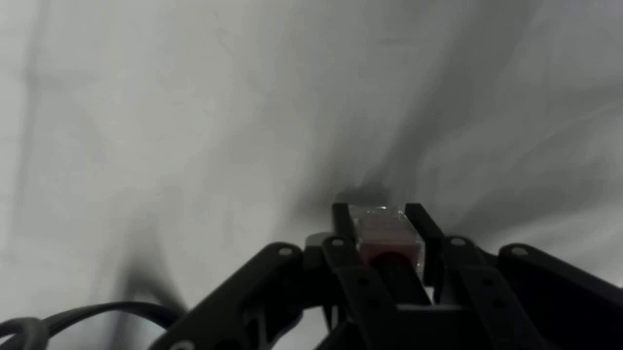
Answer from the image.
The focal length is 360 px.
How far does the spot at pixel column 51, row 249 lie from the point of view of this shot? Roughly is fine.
About 206 mm
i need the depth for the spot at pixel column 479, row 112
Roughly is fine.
About 166 mm
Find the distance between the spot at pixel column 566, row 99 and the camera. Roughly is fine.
About 161 mm
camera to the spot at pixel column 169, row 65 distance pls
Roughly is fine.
About 172 mm
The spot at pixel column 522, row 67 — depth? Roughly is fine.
About 159 mm
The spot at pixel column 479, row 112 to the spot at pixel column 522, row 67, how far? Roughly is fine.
About 26 mm
